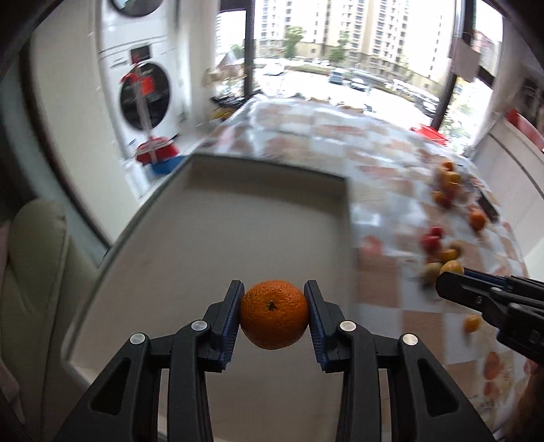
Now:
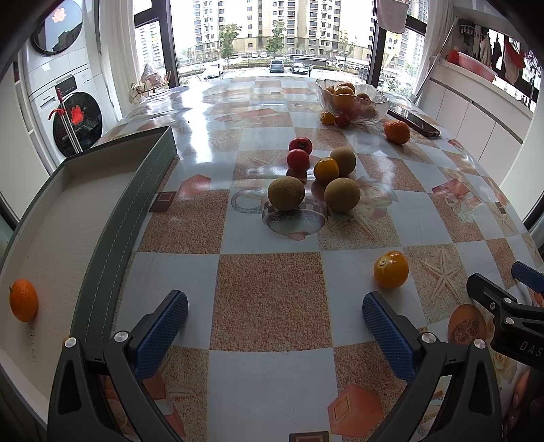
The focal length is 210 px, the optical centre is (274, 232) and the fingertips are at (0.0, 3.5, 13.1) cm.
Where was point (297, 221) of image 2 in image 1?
[432, 291]
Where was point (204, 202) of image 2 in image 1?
[383, 264]
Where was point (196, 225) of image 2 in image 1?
[382, 284]
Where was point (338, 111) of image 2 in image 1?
[444, 192]
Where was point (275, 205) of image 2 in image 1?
[427, 281]
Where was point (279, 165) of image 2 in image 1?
[418, 243]
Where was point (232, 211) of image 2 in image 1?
[402, 277]
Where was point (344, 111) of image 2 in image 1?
[448, 193]
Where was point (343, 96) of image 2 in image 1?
[454, 184]
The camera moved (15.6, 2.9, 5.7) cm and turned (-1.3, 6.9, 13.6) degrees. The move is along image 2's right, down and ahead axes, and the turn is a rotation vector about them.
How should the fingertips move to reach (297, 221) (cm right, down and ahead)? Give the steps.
Match in image 1: (432, 291)
Lens distortion: too large to triangulate
Estimated depth ≈ 15.2 cm
Right of the camera = (x - centre x) × depth / focal length = (297 - 274) × 15.2 / 210 = 1.7 cm
Down from the camera = (y - centre y) × depth / focal length = (221 - 232) × 15.2 / 210 = -0.8 cm
From the fingertips = (right, down, depth) - fingertips = (1.7, -0.8, 15.2) - (0.0, 3.5, 13.1) = (1.7, -4.3, 2.1) cm
Between the fingers? no
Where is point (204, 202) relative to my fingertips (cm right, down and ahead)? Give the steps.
Match in image 1: (383, 264)
Lens distortion: too large to triangulate
Estimated depth ≈ 16.3 cm
Right of the camera ≈ -5.6 cm
Down from the camera ≈ -2.5 cm
From the fingertips = (right, down, depth) - fingertips = (-5.6, -2.5, 16.3) - (0.0, 3.5, 13.1) = (-5.6, -6.0, 3.2) cm
Between the fingers? no
